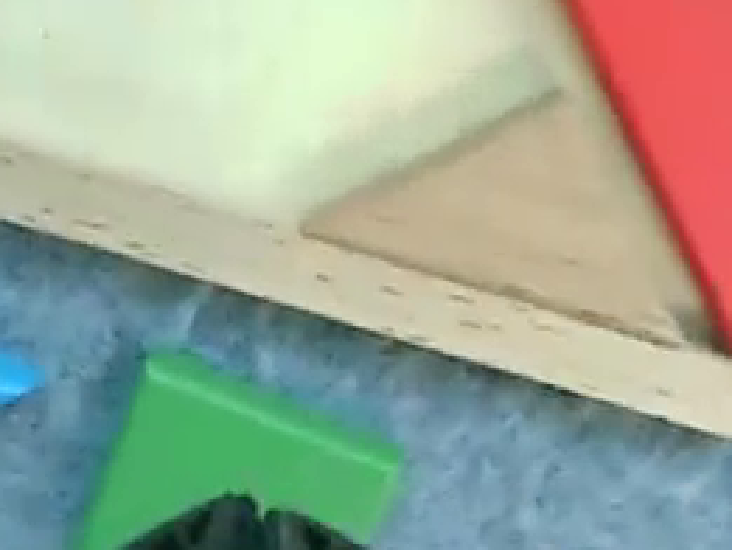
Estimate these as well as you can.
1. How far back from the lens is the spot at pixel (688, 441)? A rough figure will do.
16 centimetres
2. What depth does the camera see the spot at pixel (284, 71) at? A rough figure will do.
15 centimetres
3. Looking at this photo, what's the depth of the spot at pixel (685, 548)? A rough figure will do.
17 centimetres
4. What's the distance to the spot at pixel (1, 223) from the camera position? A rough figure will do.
16 centimetres
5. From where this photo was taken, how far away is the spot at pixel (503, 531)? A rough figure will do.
17 centimetres
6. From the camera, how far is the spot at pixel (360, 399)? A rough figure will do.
16 centimetres
